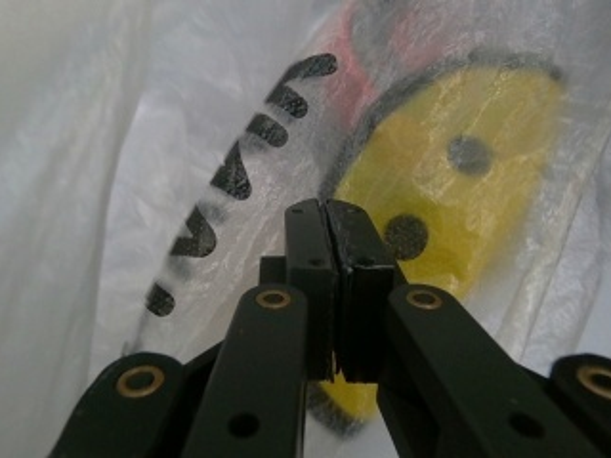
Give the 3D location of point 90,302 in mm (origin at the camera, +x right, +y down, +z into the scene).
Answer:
(-74, 25, 138)

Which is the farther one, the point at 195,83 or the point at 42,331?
the point at 195,83

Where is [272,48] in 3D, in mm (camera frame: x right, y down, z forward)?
(-17, -90, 206)

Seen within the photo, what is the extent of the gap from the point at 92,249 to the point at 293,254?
0.094 meters

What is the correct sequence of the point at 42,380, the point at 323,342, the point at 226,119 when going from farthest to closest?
1. the point at 226,119
2. the point at 42,380
3. the point at 323,342

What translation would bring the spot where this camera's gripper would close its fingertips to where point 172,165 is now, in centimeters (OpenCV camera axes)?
(-5.7, -2.8, 5.2)

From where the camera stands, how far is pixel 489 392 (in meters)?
0.053

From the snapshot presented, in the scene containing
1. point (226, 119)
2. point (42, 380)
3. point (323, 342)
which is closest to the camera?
point (323, 342)

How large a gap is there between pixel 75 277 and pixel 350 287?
107mm

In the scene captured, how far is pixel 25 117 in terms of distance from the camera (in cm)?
15.0

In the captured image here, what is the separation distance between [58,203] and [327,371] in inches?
4.70

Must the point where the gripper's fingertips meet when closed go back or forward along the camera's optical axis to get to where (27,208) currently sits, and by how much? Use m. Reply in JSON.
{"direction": "forward", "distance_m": 0.028}

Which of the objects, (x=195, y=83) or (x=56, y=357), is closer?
(x=56, y=357)

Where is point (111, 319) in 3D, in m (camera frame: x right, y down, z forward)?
(-0.067, 0.031, 0.138)

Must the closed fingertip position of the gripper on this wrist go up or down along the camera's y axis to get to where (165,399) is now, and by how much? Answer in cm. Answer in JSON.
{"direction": "down", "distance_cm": 2.1}

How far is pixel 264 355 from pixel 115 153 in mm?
128

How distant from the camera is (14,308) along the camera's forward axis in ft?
0.422

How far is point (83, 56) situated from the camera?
16.6 cm

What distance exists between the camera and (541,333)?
0.673 feet

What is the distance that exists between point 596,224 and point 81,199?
27.0cm

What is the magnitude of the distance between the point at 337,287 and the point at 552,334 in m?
0.172

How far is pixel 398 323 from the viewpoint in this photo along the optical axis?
2.74 inches

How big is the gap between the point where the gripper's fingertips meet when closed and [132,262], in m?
0.075

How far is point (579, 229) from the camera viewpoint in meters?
0.241

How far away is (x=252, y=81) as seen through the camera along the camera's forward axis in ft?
0.635

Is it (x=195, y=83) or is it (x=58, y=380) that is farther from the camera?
(x=195, y=83)

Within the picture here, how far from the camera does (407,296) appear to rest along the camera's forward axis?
0.247 feet
